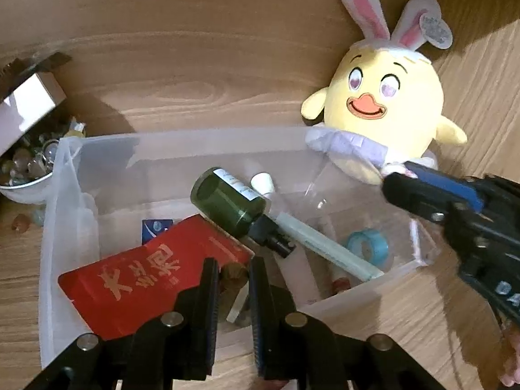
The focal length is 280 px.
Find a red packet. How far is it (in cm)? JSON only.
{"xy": [128, 288], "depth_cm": 13.7}
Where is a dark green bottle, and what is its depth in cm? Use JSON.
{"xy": [218, 195], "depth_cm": 21.9}
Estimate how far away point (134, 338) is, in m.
0.065
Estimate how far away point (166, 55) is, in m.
0.253
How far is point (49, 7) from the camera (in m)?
0.164
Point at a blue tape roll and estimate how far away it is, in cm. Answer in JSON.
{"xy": [366, 243], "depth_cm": 21.9}
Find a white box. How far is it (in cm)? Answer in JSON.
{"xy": [38, 95], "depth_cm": 16.4}
